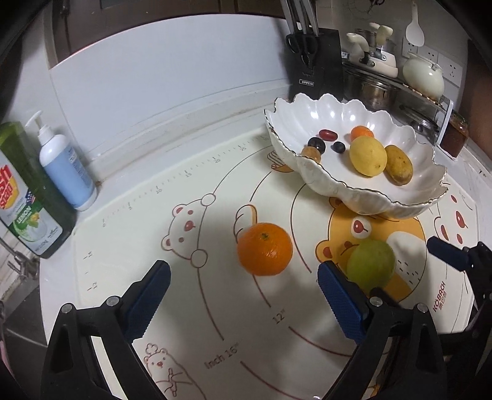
Query: If the orange at (265, 246) tows the green fruit at (371, 263) behind it, which way is the pair heading in the image, right or left?
Result: Left.
Query: If you scanned the image starting at its right edge, which would you reach last, the green fruit at (371, 263) or the orange at (265, 246)?
Result: The orange.
